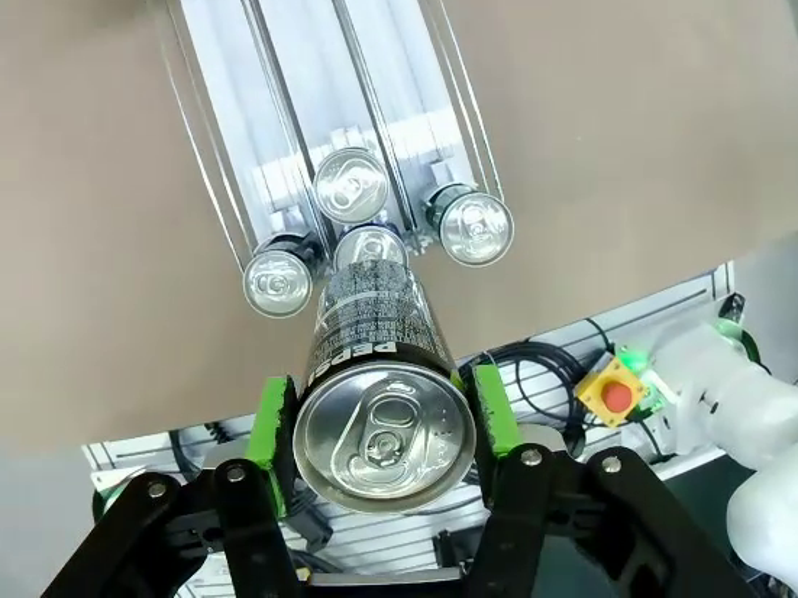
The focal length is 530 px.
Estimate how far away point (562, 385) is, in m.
0.68
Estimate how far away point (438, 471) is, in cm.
12.9
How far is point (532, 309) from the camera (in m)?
0.51
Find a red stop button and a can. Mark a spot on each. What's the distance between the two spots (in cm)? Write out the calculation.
Red stop button: pixel (619, 396), depth ≈ 57.5 cm
Can: pixel (383, 439), depth ≈ 12.8 cm
Offset in the image plane ≈ 35.6 cm
Depth offset = 57.5 - 12.8 = 44.7 cm
Straight-line distance = sqrt(offset in the image plane^2 + depth offset^2) = sqrt(35.6^2 + 44.7^2) = 57.1 cm
